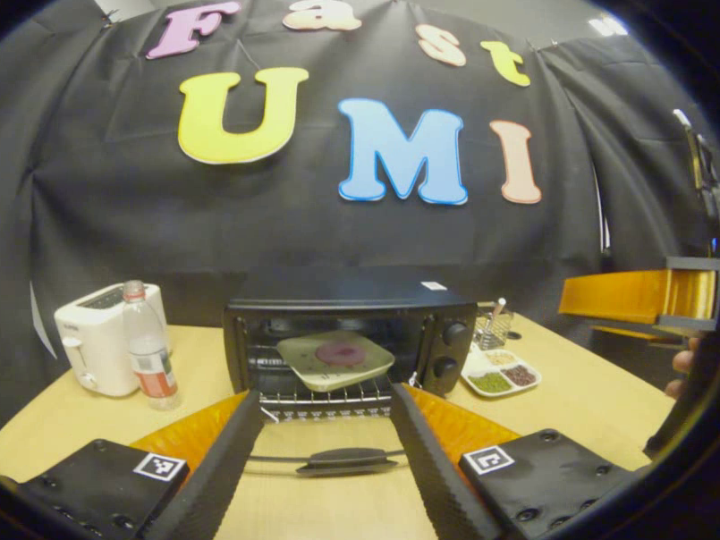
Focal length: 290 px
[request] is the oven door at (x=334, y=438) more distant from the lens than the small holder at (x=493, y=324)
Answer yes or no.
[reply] no
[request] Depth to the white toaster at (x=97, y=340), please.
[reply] 28.6 centimetres
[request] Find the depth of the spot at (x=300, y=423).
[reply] 36.8 centimetres
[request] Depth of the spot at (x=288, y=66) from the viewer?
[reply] 58.8 centimetres
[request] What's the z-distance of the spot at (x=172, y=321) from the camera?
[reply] 64.5 centimetres
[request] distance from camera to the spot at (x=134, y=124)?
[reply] 49.8 centimetres
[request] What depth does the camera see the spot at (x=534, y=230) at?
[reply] 83.6 centimetres
